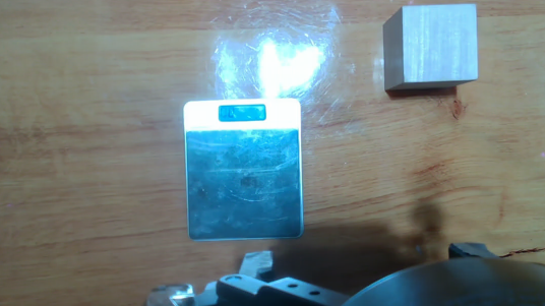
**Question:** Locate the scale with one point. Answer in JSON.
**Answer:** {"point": [244, 169]}

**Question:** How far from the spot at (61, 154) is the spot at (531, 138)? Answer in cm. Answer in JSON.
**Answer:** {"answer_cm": 43.1}

